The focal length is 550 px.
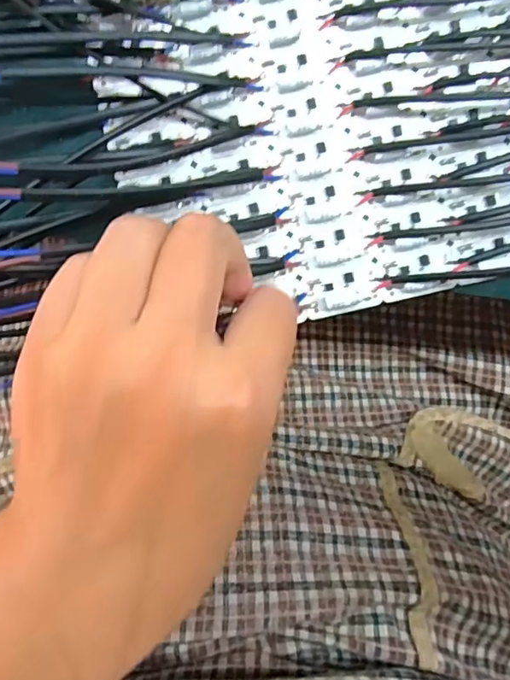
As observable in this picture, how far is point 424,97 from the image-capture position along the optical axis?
23.0 centimetres

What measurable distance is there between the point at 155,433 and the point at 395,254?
0.143m

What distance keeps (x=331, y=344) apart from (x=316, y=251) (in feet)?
0.466

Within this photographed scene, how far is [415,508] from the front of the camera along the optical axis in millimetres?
317

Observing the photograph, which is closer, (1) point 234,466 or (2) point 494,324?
(1) point 234,466

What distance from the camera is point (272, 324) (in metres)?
0.176

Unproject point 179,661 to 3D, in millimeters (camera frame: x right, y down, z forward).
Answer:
(-33, 137, 263)

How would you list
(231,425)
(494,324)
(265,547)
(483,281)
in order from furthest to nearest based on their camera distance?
(494,324)
(265,547)
(483,281)
(231,425)

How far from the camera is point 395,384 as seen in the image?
371mm

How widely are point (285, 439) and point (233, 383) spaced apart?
0.163 metres

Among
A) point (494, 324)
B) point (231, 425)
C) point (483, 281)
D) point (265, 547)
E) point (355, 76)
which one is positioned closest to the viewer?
point (231, 425)

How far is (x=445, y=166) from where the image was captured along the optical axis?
0.238 meters

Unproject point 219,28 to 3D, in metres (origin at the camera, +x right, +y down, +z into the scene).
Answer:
(-0.015, -0.136, 0.219)

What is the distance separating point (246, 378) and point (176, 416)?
0.022 metres

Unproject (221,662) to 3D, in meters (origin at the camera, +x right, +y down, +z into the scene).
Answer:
(-0.014, 0.134, 0.257)

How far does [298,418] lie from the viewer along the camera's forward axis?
1.113 feet

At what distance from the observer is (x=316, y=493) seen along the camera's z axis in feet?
0.984

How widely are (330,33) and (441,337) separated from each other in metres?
0.210

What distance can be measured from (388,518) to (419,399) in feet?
0.306

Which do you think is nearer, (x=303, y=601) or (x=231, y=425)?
(x=231, y=425)

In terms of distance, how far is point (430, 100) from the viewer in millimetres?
231

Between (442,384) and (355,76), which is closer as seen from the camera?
(355,76)

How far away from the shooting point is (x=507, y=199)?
242mm
